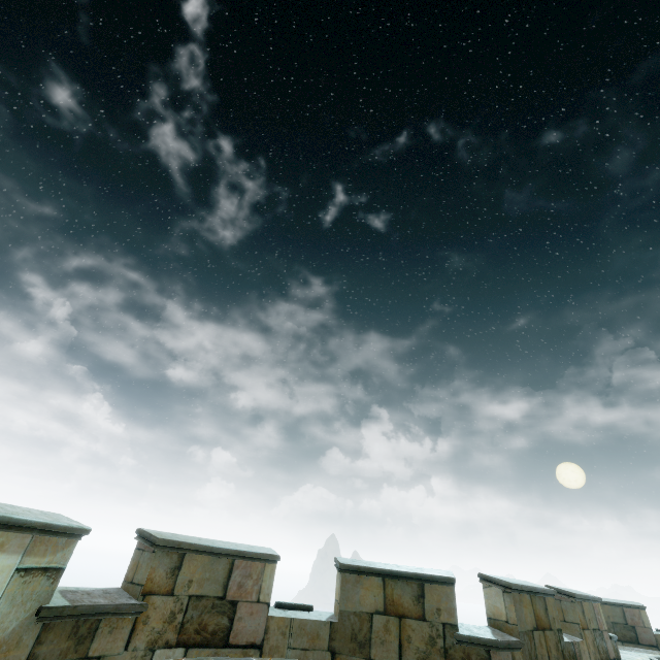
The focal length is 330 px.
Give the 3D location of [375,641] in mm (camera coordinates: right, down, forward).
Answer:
(832, 5653, 5980)

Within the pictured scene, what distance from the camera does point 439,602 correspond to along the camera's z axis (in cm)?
617

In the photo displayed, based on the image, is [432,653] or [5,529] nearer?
[5,529]

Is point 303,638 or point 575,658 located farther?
point 575,658

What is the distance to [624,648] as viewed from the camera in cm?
1306

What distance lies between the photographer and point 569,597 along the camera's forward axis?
838 cm

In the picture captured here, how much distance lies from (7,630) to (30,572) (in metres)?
0.49

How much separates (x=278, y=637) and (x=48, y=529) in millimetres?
4353

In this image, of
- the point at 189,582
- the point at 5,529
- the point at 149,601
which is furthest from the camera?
the point at 189,582

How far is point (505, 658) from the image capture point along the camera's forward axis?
5.65 metres

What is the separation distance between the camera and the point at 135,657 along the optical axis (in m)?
4.59

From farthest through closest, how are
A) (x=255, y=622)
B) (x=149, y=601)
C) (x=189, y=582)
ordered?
(x=255, y=622)
(x=189, y=582)
(x=149, y=601)

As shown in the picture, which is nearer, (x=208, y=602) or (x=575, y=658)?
(x=208, y=602)

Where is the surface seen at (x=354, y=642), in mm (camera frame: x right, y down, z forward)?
(438, 5661, 5969)

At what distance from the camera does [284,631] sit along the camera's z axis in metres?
5.85

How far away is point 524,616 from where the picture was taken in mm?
6406

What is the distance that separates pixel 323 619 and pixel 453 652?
7.61 ft

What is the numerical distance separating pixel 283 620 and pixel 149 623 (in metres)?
2.31

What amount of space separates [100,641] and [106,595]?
0.51 metres

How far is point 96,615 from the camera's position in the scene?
432cm

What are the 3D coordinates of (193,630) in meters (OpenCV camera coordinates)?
(-2.16, 4.75, 5.22)

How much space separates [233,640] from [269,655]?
2.33 feet

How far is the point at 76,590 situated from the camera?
4.54 metres
